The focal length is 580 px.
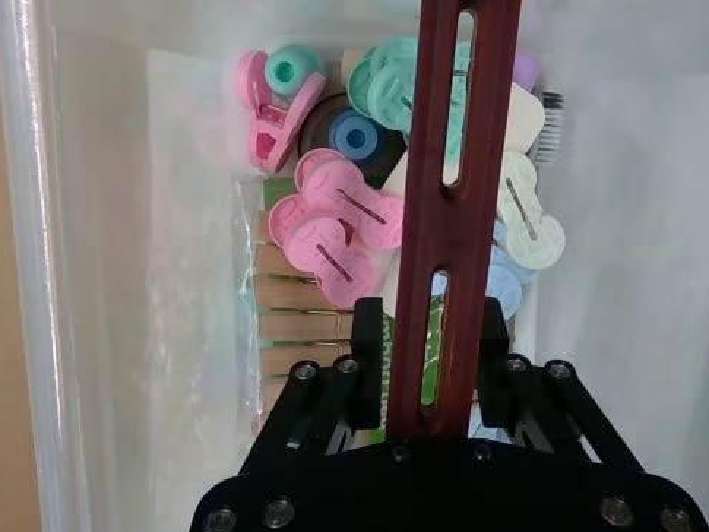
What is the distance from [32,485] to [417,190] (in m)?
0.370

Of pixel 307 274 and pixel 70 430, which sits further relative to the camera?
pixel 307 274

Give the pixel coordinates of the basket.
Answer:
[114,199]

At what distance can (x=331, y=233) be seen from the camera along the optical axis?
0.214m

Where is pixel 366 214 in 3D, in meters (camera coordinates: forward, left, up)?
(0.216, -0.005, 0.020)

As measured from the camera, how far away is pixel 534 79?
0.222m

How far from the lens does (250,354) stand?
26.7cm

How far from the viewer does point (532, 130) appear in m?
0.215

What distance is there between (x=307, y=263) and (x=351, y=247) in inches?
0.70

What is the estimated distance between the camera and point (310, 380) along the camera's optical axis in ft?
0.489

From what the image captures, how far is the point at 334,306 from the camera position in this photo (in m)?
0.246

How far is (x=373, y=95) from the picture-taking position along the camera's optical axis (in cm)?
19.0

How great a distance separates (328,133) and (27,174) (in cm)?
10.8

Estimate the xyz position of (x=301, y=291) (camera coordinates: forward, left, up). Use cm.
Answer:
(24.3, 2.2, -1.1)

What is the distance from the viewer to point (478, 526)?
0.105m

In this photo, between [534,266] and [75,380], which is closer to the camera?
[75,380]

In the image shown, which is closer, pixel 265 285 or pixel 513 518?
pixel 513 518

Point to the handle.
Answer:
(456,98)

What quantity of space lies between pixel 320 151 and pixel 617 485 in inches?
5.88
